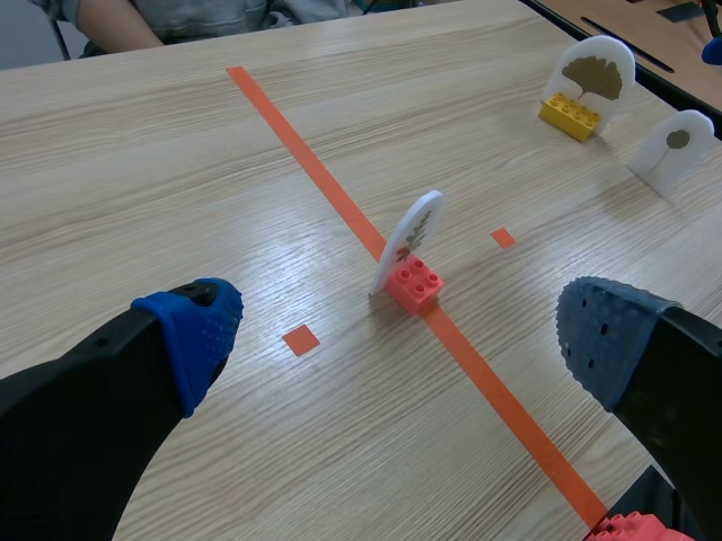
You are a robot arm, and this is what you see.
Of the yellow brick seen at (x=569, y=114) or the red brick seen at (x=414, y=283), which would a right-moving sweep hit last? the yellow brick
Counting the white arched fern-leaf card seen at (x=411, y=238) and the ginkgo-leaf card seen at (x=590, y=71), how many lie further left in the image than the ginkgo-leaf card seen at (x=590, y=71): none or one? one
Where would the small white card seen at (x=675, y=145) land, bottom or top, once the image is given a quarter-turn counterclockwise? top
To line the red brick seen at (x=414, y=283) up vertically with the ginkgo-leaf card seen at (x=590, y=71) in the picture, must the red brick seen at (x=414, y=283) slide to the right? yes
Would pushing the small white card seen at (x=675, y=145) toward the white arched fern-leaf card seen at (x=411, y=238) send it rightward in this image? no
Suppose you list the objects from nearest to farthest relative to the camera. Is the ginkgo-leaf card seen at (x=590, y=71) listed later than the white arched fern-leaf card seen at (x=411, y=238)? yes
